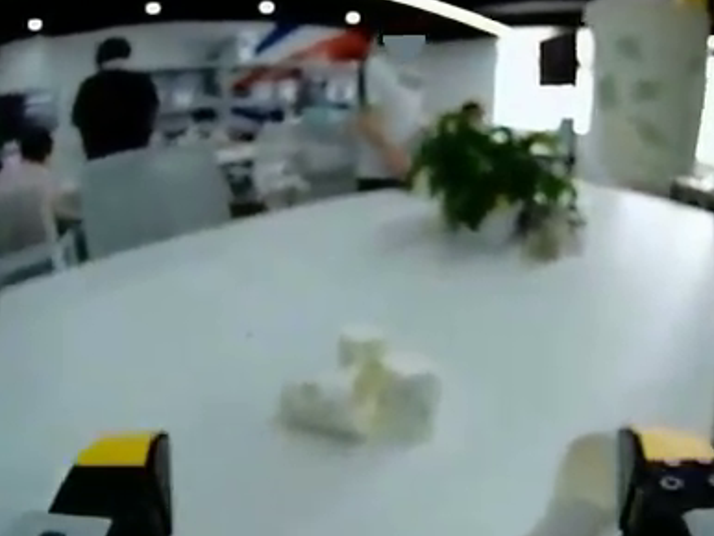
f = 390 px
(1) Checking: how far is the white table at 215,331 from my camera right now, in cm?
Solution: about 57.2 cm
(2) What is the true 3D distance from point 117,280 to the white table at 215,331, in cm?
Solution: about 37.3 cm
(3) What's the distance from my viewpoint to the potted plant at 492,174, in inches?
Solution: about 29.6 in
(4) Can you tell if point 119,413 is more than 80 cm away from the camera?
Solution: no
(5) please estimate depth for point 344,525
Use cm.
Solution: about 28.2 cm
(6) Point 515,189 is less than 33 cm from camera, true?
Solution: no
